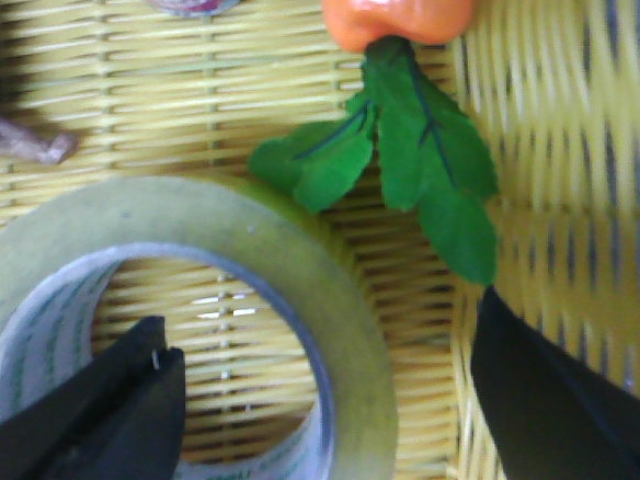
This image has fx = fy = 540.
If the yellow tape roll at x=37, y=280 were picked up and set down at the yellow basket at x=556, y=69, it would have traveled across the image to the right.
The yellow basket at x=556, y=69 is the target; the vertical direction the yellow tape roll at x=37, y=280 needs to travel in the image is up.
